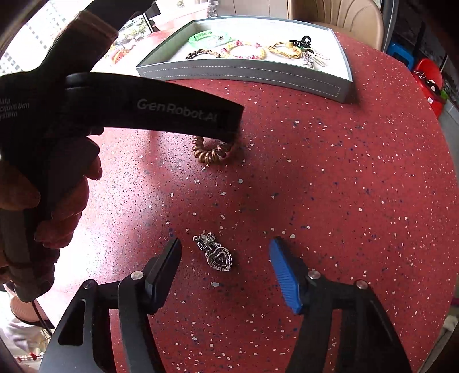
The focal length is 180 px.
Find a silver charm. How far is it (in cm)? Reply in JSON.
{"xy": [217, 255], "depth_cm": 13.1}
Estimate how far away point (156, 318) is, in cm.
12.3
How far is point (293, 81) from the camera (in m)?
0.157
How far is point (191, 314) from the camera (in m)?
0.121
